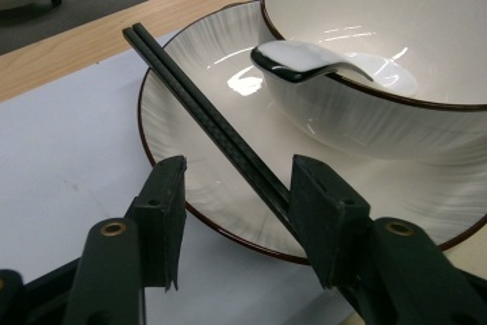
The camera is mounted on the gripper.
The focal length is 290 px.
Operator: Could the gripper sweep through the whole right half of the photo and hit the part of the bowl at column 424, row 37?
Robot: Yes.
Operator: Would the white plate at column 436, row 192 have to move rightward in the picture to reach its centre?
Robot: No.
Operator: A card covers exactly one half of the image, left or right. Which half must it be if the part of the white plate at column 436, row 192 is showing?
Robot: Left.
